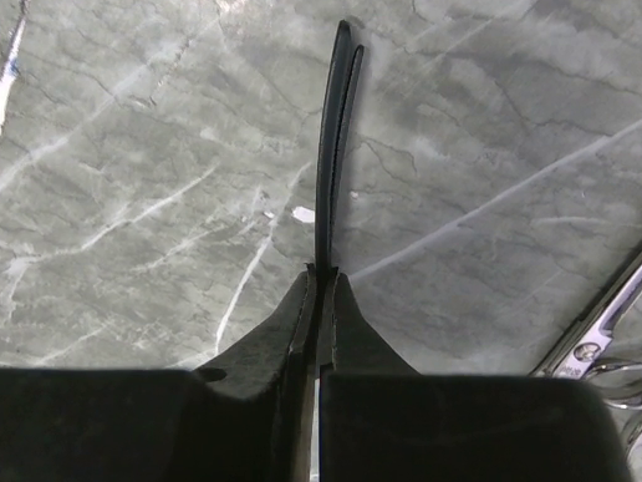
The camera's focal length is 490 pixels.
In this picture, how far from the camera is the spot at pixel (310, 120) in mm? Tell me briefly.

123 millimeters or so.

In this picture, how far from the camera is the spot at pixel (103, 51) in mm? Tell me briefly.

120 millimeters or so.

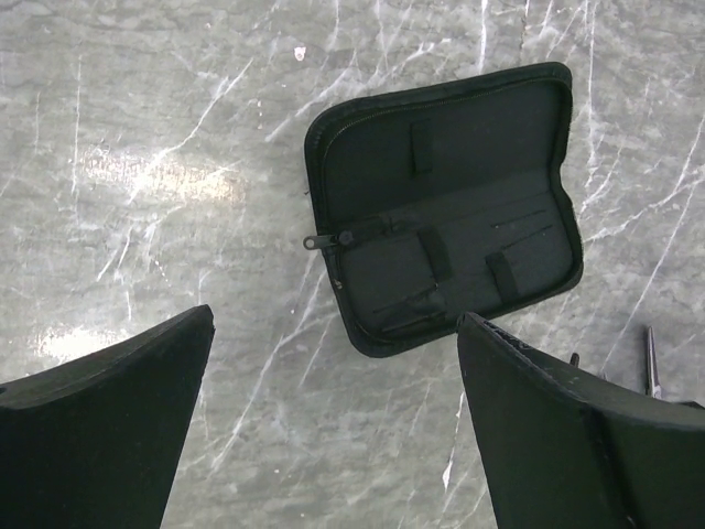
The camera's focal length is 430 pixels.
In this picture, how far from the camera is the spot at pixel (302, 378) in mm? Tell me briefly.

333 millimeters or so.

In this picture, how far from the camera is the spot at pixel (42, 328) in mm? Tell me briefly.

284 millimeters or so.

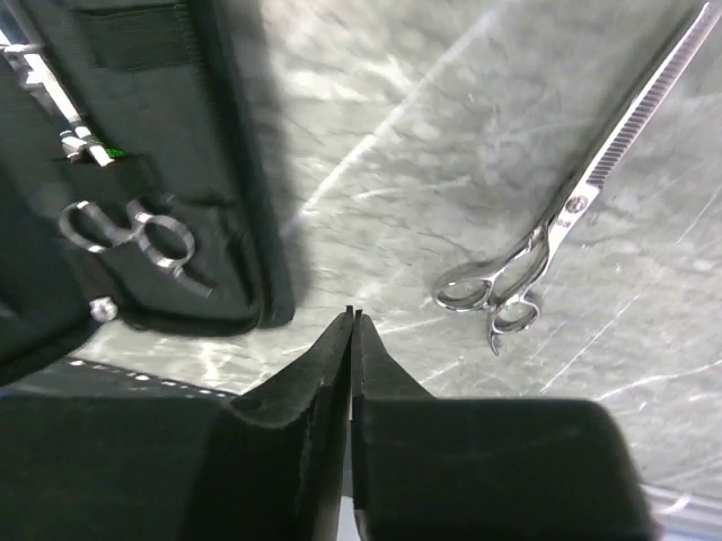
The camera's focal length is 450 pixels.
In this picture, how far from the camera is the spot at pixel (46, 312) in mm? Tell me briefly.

211 millimeters or so.

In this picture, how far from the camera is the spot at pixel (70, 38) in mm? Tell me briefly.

136 millimeters or so.

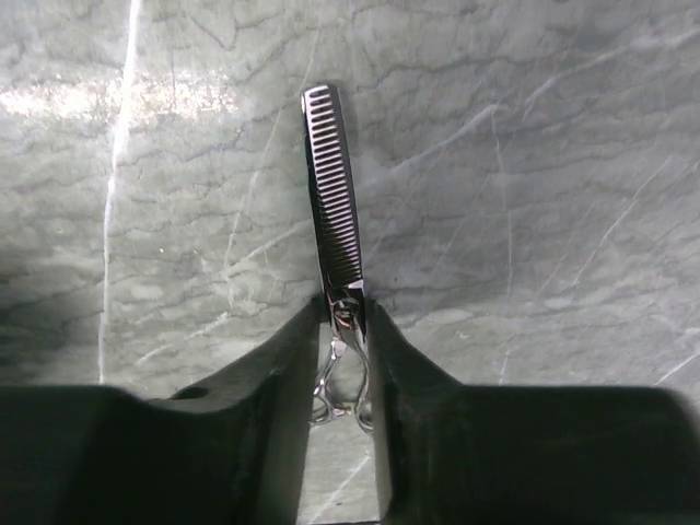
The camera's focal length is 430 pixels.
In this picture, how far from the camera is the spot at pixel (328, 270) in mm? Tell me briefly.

132 millimeters or so.

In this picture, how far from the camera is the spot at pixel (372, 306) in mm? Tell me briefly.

139 millimeters or so.

